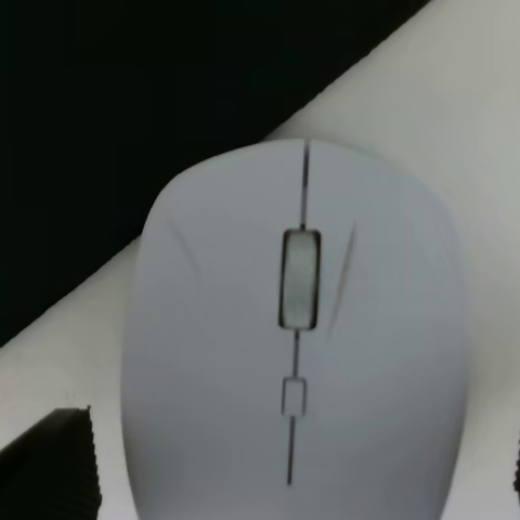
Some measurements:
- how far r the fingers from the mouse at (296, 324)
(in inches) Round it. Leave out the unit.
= 1
